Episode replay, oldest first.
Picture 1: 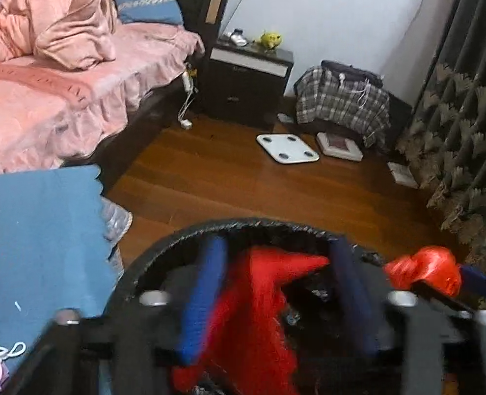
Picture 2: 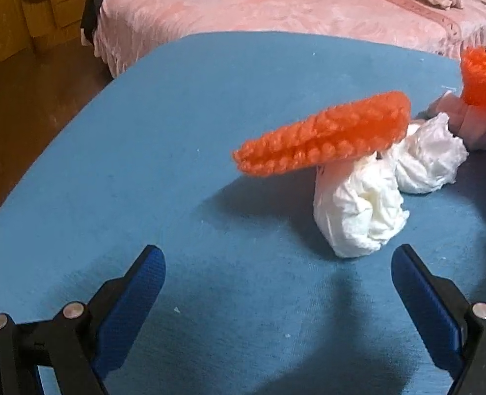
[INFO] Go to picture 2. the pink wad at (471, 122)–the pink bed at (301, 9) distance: 0.55 m
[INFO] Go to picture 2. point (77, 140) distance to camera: 0.24 m
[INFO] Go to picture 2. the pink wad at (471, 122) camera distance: 0.17 m
